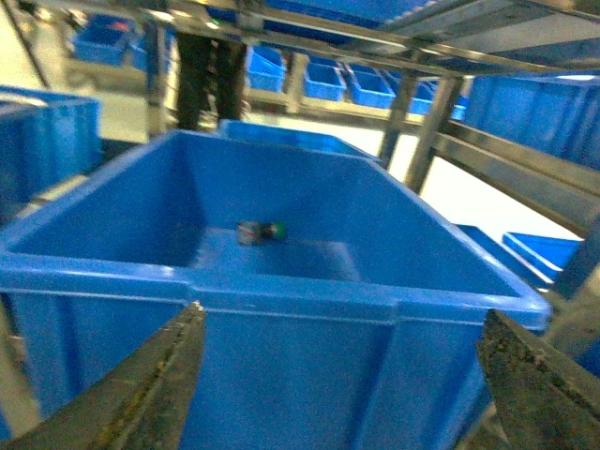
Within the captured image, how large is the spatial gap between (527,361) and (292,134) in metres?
1.046

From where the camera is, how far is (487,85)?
1044 millimetres

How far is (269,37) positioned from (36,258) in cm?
71.6

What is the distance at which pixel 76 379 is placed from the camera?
9.41 inches

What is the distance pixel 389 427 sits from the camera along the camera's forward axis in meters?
0.291

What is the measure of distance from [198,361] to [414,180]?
3.588 feet

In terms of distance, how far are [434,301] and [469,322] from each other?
3.0 cm

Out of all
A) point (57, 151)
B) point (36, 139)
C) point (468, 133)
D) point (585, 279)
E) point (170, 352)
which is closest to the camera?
point (170, 352)

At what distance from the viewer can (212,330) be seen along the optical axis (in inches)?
9.09

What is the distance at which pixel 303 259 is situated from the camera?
650 millimetres

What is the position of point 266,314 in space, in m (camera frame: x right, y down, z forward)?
(-0.022, 0.046, 0.213)

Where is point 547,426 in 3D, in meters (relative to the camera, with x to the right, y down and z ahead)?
(0.048, 0.038, 0.074)

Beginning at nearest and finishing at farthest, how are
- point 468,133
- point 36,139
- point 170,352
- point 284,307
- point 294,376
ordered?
point 170,352 < point 284,307 < point 294,376 < point 36,139 < point 468,133

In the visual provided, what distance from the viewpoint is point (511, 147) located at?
81.3 cm

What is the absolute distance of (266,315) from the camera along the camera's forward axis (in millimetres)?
230

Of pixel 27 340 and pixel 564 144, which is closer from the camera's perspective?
pixel 27 340

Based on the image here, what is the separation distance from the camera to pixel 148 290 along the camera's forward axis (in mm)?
207

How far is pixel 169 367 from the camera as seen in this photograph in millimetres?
77

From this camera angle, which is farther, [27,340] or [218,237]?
[218,237]

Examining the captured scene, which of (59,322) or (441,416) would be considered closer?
(59,322)

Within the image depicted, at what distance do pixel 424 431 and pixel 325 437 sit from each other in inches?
3.18

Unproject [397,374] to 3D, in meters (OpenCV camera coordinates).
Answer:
(0.066, 0.100, 0.264)

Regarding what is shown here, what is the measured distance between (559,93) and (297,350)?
0.876 meters
